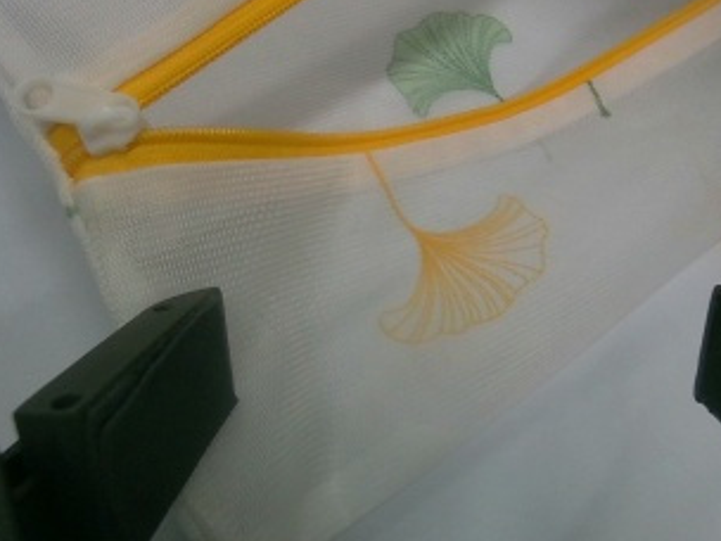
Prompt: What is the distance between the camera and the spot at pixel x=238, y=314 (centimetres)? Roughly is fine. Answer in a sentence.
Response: Measured from the camera, the spot at pixel x=238, y=314 is 10 cm away.

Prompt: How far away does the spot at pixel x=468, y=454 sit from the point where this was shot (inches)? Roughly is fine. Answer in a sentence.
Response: From the viewpoint of this photo, the spot at pixel x=468, y=454 is 5 in away.

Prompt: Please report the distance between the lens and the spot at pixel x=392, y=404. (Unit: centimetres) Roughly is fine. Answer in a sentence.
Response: Along the camera's viewing axis, the spot at pixel x=392, y=404 is 12 cm out.

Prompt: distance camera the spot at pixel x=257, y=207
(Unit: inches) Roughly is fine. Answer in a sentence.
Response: The spot at pixel x=257, y=207 appears at a camera distance of 4 in.

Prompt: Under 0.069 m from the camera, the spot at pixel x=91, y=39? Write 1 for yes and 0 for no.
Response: 0

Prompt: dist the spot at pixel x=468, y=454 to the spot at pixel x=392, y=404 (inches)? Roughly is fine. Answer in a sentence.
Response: The straight-line distance between the spot at pixel x=468, y=454 and the spot at pixel x=392, y=404 is 1 in.

